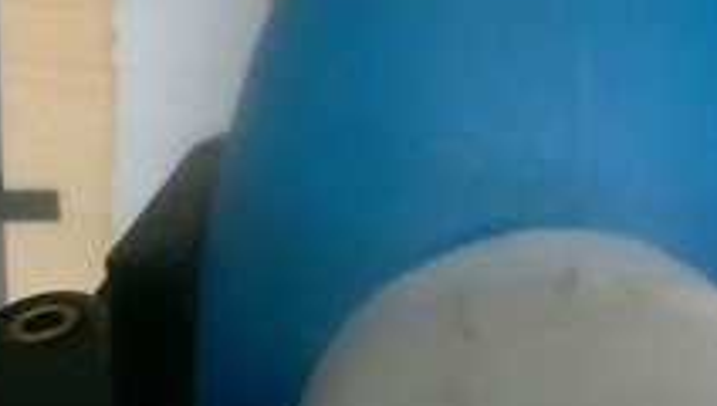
**Question:** Looking at this photo, is the spot at (x=157, y=326) or the spot at (x=18, y=116) farther from where the picture was taken?
A) the spot at (x=157, y=326)
B) the spot at (x=18, y=116)
**Answer:** B)

**Question:** I want to know how far the spot at (x=8, y=231) is from the spot at (x=18, y=116).
A) 0.8 inches
B) 2.9 inches
C) 1.6 inches
**Answer:** B)

**Question:** need distance the spot at (x=214, y=130) to the spot at (x=214, y=28)
A) 4.8 inches
B) 2.5 inches
**Answer:** B)

**Question:** Work out how far the spot at (x=214, y=130) is from the camera's viewpoint.
A) 39.0 inches
B) 18.0 inches
**Answer:** B)

**Question:** What distance separates the spot at (x=8, y=231) from the camera?
A) 6.3 inches
B) 18.9 inches
C) 10.9 inches
**Answer:** B)

**Question:** Find the distance between the spot at (x=86, y=72) and the spot at (x=133, y=153).
A) 2.3 inches
B) 1.5 inches
C) 0.9 inches
**Answer:** A)

**Question:** Along the viewing direction, how far away is the spot at (x=86, y=72)?
A) 25.8 inches
B) 18.1 inches
**Answer:** B)

**Question:** How far does the camera sit from the spot at (x=133, y=153)?
A) 39.8 inches
B) 87.3 inches
C) 18.2 inches
D) 8.3 inches
**Answer:** C)

